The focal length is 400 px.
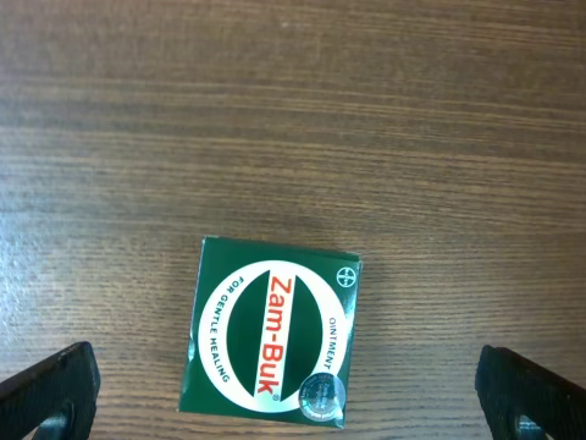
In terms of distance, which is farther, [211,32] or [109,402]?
[211,32]

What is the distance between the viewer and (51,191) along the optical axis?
0.174m

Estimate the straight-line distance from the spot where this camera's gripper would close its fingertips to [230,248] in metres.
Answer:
0.064

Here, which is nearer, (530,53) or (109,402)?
(109,402)

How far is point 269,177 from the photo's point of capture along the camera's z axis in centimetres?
18.3

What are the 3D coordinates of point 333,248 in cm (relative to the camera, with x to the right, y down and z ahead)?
(1.9, 1.3, 18.1)

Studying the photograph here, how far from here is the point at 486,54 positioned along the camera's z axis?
0.669 feet

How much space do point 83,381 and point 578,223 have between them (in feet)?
0.721

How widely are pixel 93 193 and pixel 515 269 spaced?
0.199m

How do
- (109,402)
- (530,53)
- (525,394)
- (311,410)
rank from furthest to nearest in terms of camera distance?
1. (530,53)
2. (109,402)
3. (311,410)
4. (525,394)

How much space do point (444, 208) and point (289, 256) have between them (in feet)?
0.284

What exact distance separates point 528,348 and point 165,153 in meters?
0.191

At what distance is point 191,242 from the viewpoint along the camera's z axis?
0.176m

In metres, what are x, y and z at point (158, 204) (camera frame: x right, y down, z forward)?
(-0.060, -0.007, 0.177)

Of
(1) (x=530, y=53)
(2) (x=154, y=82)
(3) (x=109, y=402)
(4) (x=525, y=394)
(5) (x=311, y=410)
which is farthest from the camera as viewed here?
(1) (x=530, y=53)

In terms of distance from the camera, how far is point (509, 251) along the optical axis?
189 millimetres

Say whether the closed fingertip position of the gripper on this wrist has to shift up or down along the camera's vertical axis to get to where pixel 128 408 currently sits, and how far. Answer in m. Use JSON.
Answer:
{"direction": "down", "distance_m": 0.043}

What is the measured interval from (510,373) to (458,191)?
12.3 cm

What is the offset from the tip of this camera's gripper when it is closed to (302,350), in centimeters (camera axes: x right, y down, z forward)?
(0.2, 1.2, 4.8)

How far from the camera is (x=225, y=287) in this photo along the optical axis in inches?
5.78

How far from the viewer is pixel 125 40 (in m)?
0.187

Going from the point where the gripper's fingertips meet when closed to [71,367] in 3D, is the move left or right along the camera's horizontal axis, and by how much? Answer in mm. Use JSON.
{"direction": "left", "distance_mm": 48}

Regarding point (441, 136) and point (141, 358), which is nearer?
point (141, 358)

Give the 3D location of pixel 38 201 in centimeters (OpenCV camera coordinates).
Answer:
(-11.1, -0.8, 17.3)

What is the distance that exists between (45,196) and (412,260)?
0.546ft

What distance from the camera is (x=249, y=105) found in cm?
18.8

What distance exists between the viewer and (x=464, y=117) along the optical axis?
7.77 inches
